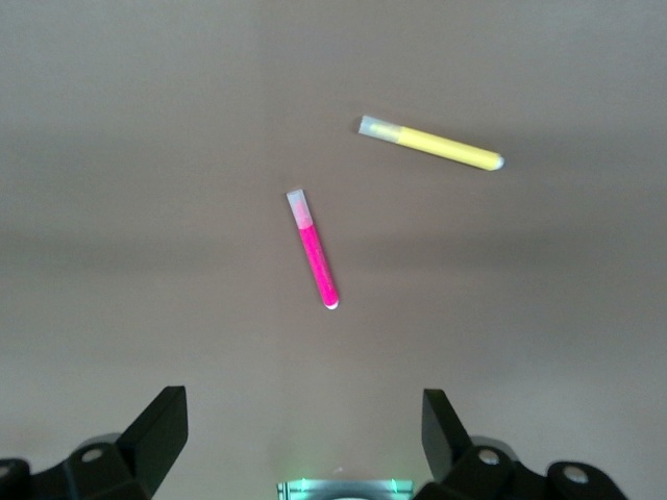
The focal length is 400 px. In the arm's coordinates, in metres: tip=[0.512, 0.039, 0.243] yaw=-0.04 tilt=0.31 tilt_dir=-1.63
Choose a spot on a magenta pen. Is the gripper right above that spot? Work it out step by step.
Magenta pen: pixel (295, 197)
Where the gripper would land: (323, 208)
Offset right in the image ≈ -0.025 m
Offset up in the image ≈ 0.012 m
Image right, in the arm's axes = (cos(yaw), sin(yaw)) = (cos(-0.04), sin(-0.04)) = (0.999, -0.040)
Image up, in the arm's axes = (-sin(yaw), cos(yaw)) = (0.040, 0.999)
Move = offset right × image right + offset up × image up = -0.025 × (0.999, -0.040) + 0.012 × (0.040, 0.999) = (-0.024, 0.013) m
Goal = tip + move = (0.512, 0.039) + (-0.024, 0.013) = (0.488, 0.052) m
Length of the move = √((-0.024)² + 0.013²) = 0.027 m
Lined up (within 0.02 m)? 0.027 ≥ 0.02, so no
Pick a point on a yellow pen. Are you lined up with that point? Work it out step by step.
Yellow pen: pixel (378, 129)
Where the gripper would land: (323, 208)
Offset right in the image ≈ 0.050 m
Offset up in the image ≈ 0.074 m
Image right, in the arm's axes = (cos(yaw), sin(yaw)) = (cos(-0.04), sin(-0.04)) = (0.999, -0.040)
Image up, in the arm's axes = (-sin(yaw), cos(yaw)) = (0.040, 0.999)
Move = offset right × image right + offset up × image up = 0.050 × (0.999, -0.040) + 0.074 × (0.040, 0.999) = (0.053, 0.072) m
Goal = tip + move = (0.512, 0.039) + (0.053, 0.072) = (0.565, 0.111) m
Length of the move = √(0.053² + 0.072²) = 0.089 m
Lined up (within 0.02 m)? 0.089 ≥ 0.02, so no
